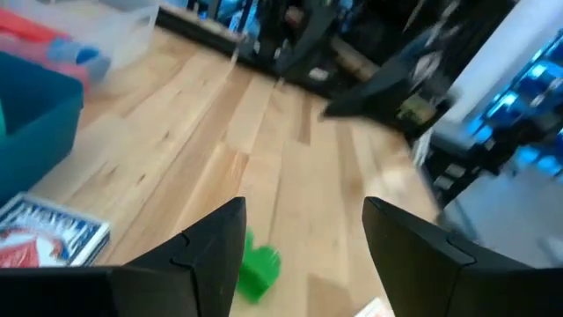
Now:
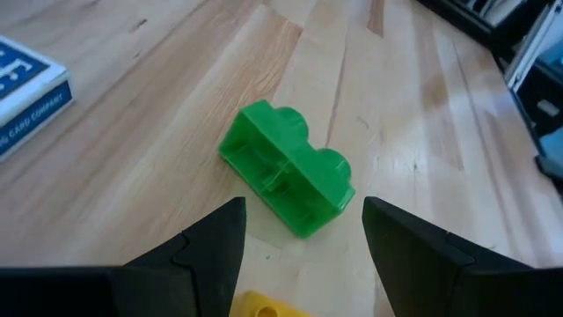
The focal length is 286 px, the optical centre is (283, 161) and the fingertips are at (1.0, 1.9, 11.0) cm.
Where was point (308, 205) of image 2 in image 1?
[256, 284]
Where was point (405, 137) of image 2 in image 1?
[328, 223]
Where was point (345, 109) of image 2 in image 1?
[282, 210]
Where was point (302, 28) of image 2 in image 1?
[249, 154]
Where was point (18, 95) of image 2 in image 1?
[88, 247]
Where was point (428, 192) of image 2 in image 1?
[346, 263]
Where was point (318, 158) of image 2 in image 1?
[259, 254]
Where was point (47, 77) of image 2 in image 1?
[100, 232]
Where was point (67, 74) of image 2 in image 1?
[109, 227]
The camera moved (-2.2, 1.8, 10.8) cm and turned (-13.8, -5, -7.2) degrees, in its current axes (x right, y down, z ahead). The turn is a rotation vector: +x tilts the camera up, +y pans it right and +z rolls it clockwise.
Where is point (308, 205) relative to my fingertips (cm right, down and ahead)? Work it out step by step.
Same point in image 1: (256, 284)
Lens distortion: small
Without the rotation = (256, 284) rotated by (13.8, 5, 7.2) degrees = (272, 206)
Parallax in x = 272 - 308 = -36 px
Pixels from centre = 272 - 283 = -11 px
Depth = (focal length · move right - pixels from centre · move ahead) / parallax = (286 · (-2.2) - (-11) · 10.8) / (-36) = (-629.2 - (-118.8)) / (-36) = -510.4 / (-36) = 14.2 cm
Right of the camera = (x - centre x) · depth / focal length = (308 - 283) · 14.2 / 286 = 1.2 cm
Down from the camera = (y - centre y) · depth / focal length = (205 - 161) · 14.2 / 286 = 2.2 cm
Offset = (right, down, depth) - fingertips = (1.2, 2.2, 14.2) - (1.0, 1.9, 11.0) = (0.2, 0.3, 3.2) cm
Between the fingers? no
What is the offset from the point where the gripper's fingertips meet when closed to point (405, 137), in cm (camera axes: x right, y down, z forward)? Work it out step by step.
Same point in image 1: (328, 223)
Lens distortion: small
Without the rotation = (328, 223) rotated by (13.8, 5, 7.2) degrees = (349, 160)
Parallax in x = 349 - 405 = -56 px
Pixels from centre = 349 - 283 = 66 px
Depth = (focal length · move right - pixels from centre · move ahead) / parallax = (286 · (-2.2) - 66 · 10.8) / (-56) = (-629.2 - 712.8) / (-56) = -1342 / (-56) = 24.0 cm
Right of the camera = (x - centre x) · depth / focal length = (405 - 283) · 24.0 / 286 = 10.2 cm
Down from the camera = (y - centre y) · depth / focal length = (137 - 161) · 24.0 / 286 = -2.0 cm
Offset = (right, down, depth) - fingertips = (10.2, -2.0, 24.0) - (1.0, 1.9, 11.0) = (9.2, -3.9, 13.0) cm
Between the fingers? no
